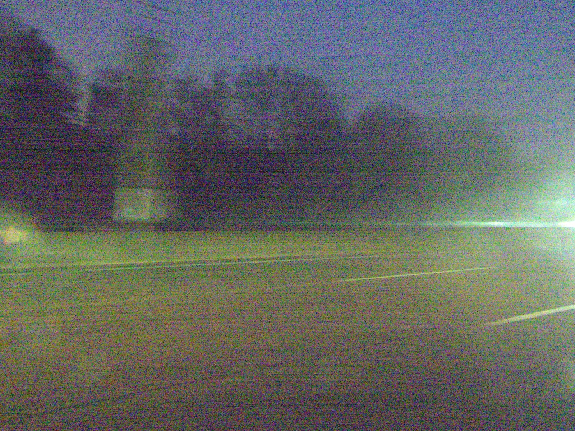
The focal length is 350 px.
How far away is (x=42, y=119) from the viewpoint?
4709cm

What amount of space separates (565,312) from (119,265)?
420 inches

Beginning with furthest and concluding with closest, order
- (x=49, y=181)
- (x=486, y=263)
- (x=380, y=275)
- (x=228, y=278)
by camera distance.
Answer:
(x=49, y=181)
(x=486, y=263)
(x=380, y=275)
(x=228, y=278)

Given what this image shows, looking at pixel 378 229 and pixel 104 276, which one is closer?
pixel 104 276

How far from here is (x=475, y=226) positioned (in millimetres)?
21878

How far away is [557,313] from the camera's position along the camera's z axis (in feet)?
18.5

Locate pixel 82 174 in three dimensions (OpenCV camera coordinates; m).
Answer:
(-21.63, -4.19, 38.45)

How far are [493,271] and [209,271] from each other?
7837mm

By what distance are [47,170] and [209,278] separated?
121 ft

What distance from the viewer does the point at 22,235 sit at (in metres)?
9.93

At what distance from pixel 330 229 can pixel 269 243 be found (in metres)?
2.91

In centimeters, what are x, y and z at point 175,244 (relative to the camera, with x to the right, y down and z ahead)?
(-365, 91, 1171)

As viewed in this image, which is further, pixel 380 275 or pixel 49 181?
pixel 49 181

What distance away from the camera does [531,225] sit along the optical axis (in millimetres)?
25052

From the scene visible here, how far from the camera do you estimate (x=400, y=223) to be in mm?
18881

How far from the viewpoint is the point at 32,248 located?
10.0 m

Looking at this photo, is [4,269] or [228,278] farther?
[4,269]

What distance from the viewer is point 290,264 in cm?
1057

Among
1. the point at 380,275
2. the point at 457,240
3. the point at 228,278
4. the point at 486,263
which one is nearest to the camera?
the point at 228,278

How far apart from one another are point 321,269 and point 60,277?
6277 mm

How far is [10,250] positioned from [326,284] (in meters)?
8.50

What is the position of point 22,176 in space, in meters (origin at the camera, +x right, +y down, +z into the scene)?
(-25.55, -3.61, 35.42)

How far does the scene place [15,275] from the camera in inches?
328
